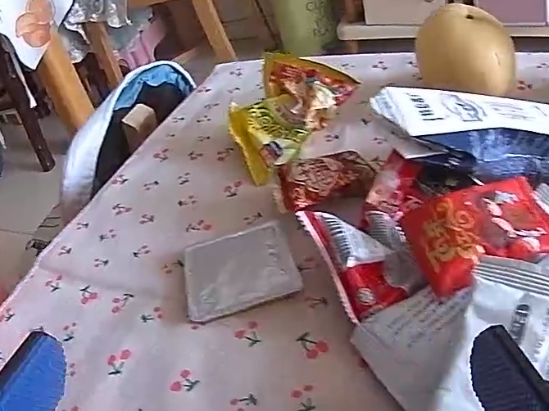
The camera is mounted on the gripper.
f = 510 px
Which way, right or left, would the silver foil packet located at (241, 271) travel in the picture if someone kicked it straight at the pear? Right
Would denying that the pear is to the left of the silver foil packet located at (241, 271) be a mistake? No
